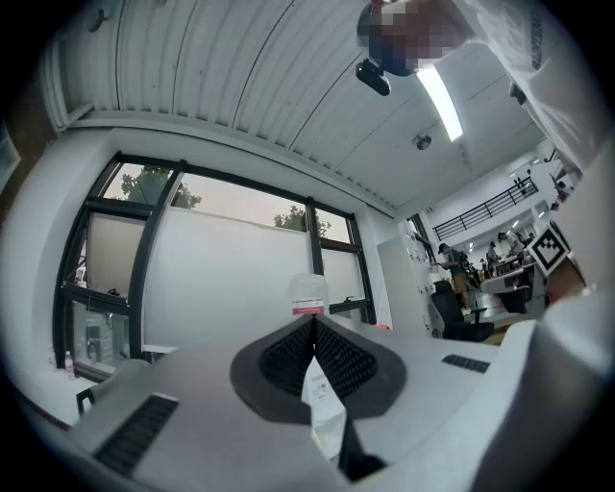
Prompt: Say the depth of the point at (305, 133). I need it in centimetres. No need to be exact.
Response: 141 cm

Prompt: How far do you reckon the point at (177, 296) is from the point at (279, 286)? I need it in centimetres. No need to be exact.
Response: 91 cm

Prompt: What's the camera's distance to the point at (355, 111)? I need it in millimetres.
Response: 1185 mm

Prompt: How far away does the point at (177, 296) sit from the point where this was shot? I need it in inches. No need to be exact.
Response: 34 in

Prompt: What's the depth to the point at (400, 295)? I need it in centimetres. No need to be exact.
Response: 161 cm

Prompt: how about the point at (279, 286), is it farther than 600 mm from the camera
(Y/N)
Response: Y

